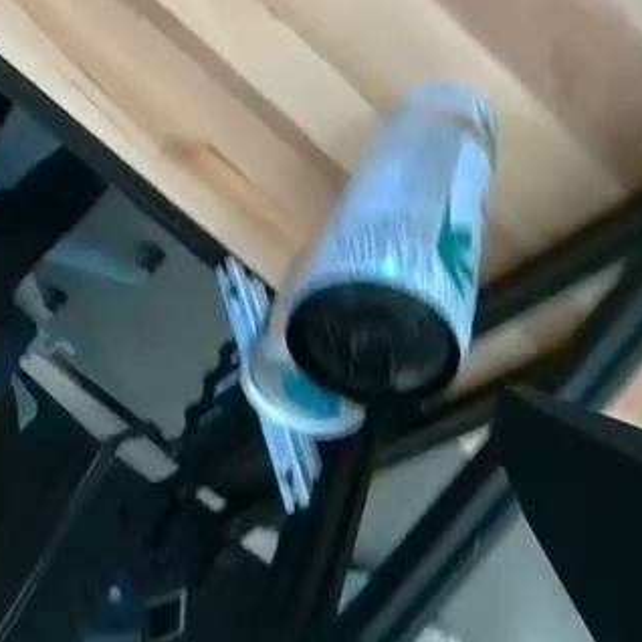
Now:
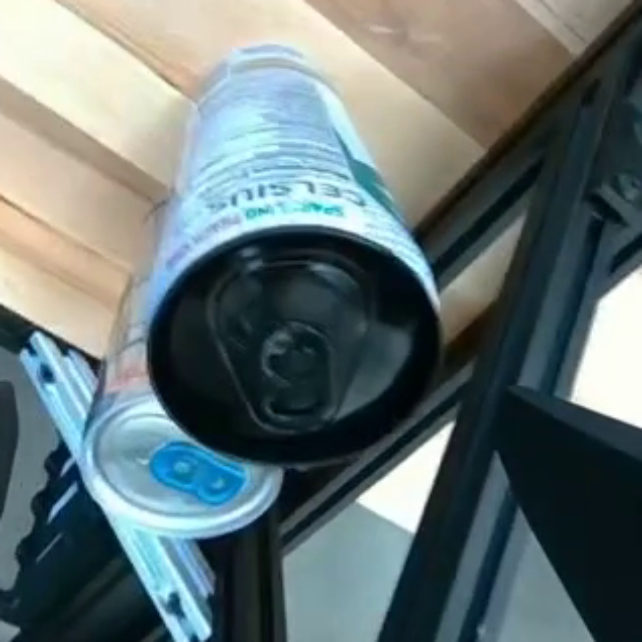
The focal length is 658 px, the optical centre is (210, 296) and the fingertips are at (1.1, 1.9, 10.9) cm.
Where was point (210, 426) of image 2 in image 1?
[316, 373]
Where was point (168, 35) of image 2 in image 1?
[369, 61]
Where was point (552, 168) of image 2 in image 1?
out of view
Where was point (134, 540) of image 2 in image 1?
[271, 427]
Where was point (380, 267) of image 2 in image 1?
[429, 317]
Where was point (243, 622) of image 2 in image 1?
[332, 503]
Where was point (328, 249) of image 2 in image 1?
[398, 297]
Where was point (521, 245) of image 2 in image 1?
[610, 290]
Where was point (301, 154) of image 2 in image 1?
[408, 228]
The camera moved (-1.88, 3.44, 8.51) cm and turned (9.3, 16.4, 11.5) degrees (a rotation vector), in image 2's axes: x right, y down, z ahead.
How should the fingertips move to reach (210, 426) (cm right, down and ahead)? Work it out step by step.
Match in image 1: (316, 373)
Lens distortion: small
Corrected for the turn = (316, 373) rotated by (-9.3, -16.4, -11.5) degrees = (152, 479)
Disparity in x = 152 - 210 = -58 px
Pixels from centre = 152 - 210 = -58 px
Depth = (focal length * move right - pixels from centre * move ahead) / disparity = (658 * (-1.88) - (-58) * 8.51) / (-58) = (-1237.04 - (-493.58)) / (-58) = -743.46 / (-58) = 12.8 cm
Right of the camera = (x - centre x) * depth / focal length = (210 - 210) * 12.8 / 658 = 0.0 cm
Down from the camera = (y - centre y) * depth / focal length = (426 - 296) * 12.8 / 658 = 2.5 cm
Offset = (right, down, depth) - fingertips = (0.0, 2.5, 12.8) - (1.1, 1.9, 10.9) = (-1.1, 0.6, 1.9) cm
Between the fingers? no
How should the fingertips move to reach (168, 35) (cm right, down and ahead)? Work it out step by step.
Match in image 1: (369, 61)
Lens distortion: small
Corrected for the turn = (369, 61) rotated by (-9.3, -16.4, -11.5) degrees = (139, 172)
Disparity in y = 172 - 35 = 137 px
Pixels from centre = 172 - 296 = -124 px
Depth = (focal length * move down - pixels from centre * move ahead) / disparity = (658 * 3.44 - (-124) * 8.51) / 137 = (2263.52 - (-1055.24)) / 137 = 3318.76 / 137 = 24.2 cm
Right of the camera = (x - centre x) * depth / focal length = (168 - 210) * 24.2 / 658 = -1.5 cm
Down from the camera = (y - centre y) * depth / focal length = (35 - 296) * 24.2 / 658 = -9.6 cm
Offset = (right, down, depth) - fingertips = (-1.5, -9.6, 24.2) - (1.1, 1.9, 10.9) = (-2.6, -11.5, 13.3) cm
Between the fingers? no
